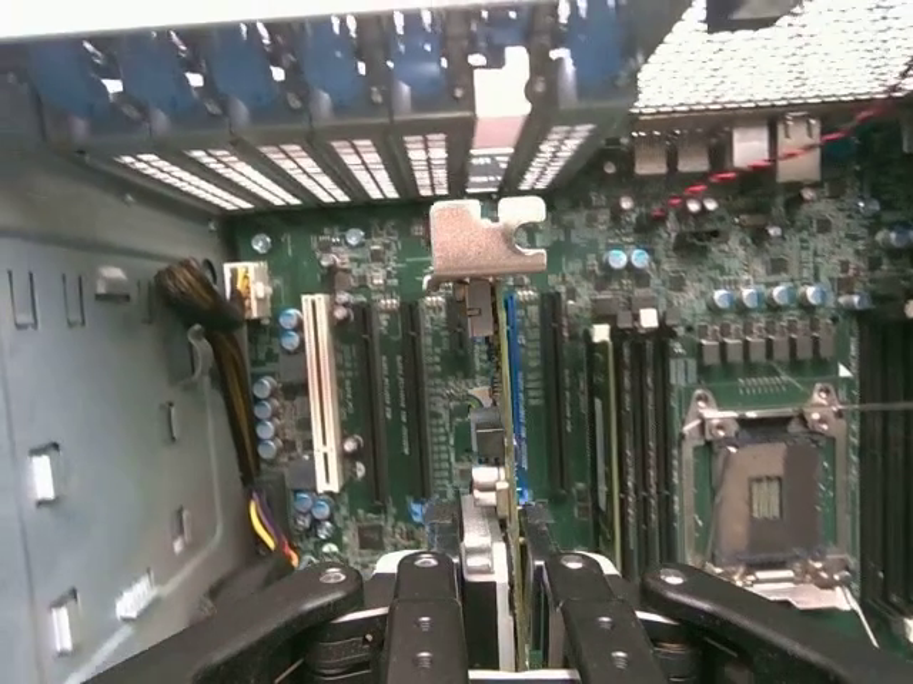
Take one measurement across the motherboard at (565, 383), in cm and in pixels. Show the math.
True size ≈ 27.3 cm
Edges: (257, 401), (859, 367)
Size in the image = √((859 − 257)² + (401 − 367)²) = 603 px
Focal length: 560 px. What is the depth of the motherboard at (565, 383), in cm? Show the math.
Distance from the camera = focal length × true size / size in the image = 560 × 27.3 / 603 = 25.4 cm
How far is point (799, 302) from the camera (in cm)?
25.0
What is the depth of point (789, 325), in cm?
25.1
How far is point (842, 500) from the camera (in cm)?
25.8
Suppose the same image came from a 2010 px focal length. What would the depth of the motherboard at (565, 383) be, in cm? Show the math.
Distance from the camera = focal length × true size / size in the image = 2010 × 27.3 / 603 = 91.0 cm
